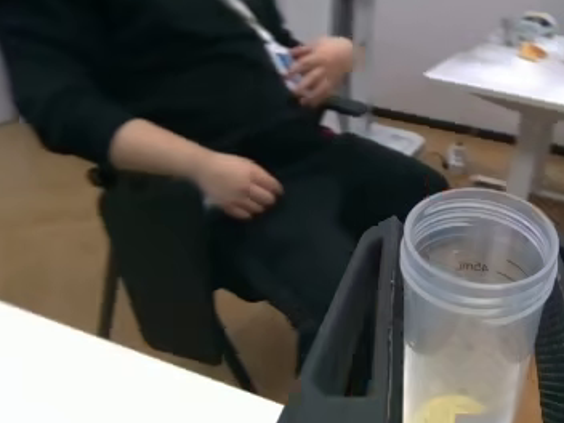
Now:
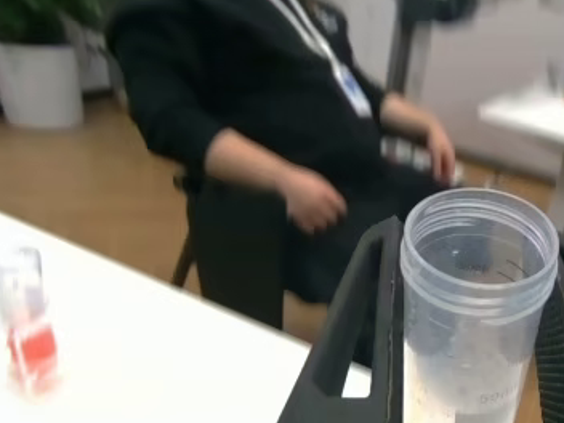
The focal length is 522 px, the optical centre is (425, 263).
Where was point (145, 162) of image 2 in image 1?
hidden
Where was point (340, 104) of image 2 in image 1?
[267, 79]
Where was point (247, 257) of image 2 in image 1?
[171, 258]
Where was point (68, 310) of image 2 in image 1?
out of view
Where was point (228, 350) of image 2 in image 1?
[105, 389]
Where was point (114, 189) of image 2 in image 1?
[52, 188]
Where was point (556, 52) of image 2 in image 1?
[513, 5]
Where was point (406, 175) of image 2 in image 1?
[350, 151]
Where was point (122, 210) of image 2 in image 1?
[62, 210]
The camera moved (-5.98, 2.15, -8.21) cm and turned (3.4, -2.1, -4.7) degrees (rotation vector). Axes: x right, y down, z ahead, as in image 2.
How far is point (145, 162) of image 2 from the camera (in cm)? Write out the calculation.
Same point in image 1: hidden, so can't triangulate
Depth by eye ~ 253.5 cm
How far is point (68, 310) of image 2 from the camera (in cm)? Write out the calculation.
Same point in image 1: out of view, so can't triangulate
Depth by eye ~ 50.0 cm
